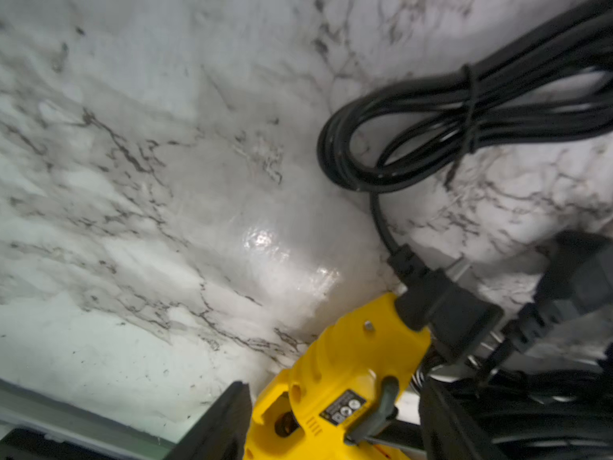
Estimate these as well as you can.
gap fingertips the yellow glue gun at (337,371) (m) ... 0.008
